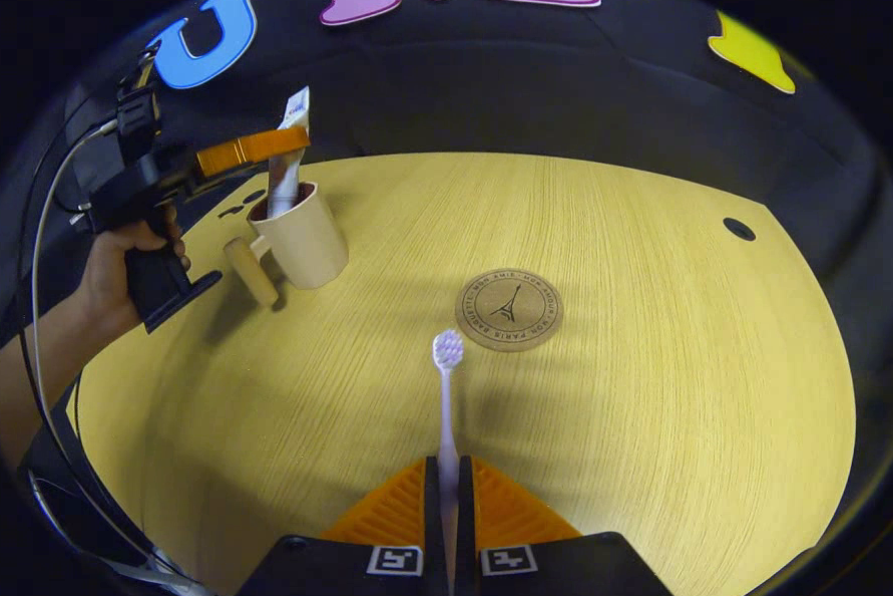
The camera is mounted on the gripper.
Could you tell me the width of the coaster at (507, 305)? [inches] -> 3.5 inches
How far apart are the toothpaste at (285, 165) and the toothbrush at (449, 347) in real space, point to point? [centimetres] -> 22.3 centimetres
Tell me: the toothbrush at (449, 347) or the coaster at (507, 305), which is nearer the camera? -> the toothbrush
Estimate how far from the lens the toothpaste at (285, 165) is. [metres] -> 0.224 metres
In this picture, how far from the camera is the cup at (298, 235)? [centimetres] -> 25.6 centimetres
